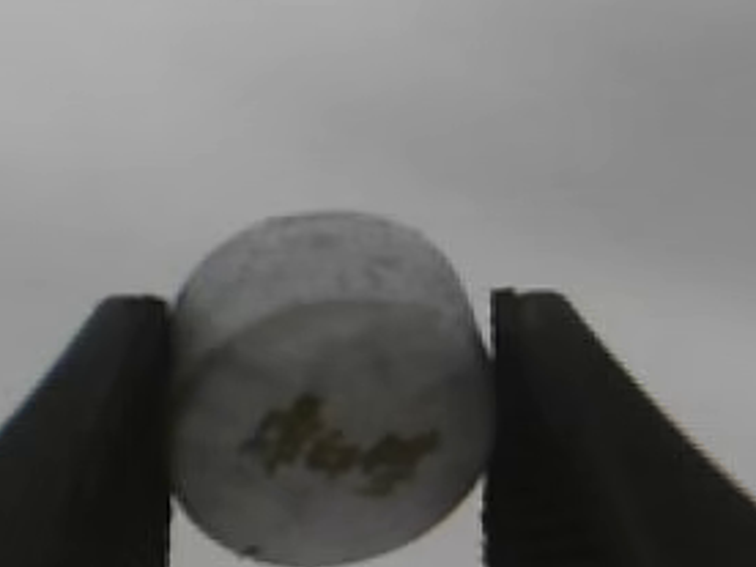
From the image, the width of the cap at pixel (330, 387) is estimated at 26 millimetres.
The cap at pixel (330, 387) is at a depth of 108 millimetres.
